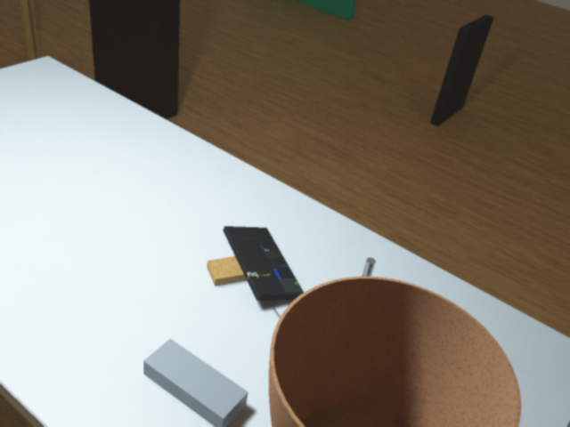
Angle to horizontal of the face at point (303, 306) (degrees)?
About 87°

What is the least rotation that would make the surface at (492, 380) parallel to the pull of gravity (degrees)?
About 6°

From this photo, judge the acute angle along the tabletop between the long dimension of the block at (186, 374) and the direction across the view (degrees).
About 35°

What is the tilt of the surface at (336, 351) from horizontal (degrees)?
About 79°

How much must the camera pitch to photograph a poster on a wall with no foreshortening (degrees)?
About 37°

